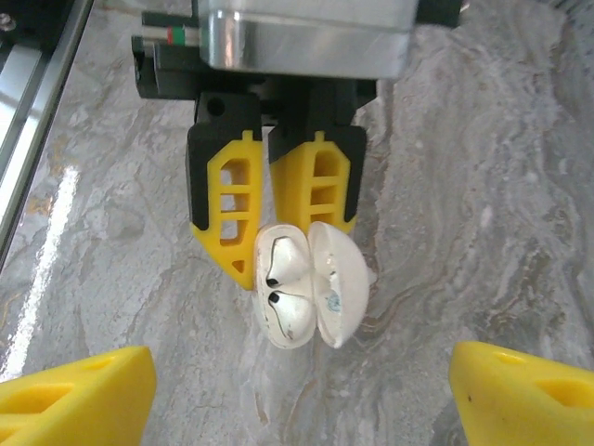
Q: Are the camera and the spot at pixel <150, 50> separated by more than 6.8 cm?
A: yes
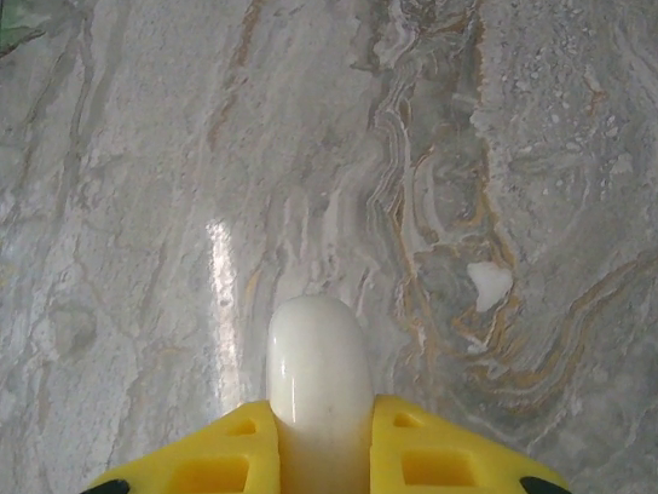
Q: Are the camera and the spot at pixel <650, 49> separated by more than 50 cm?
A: no
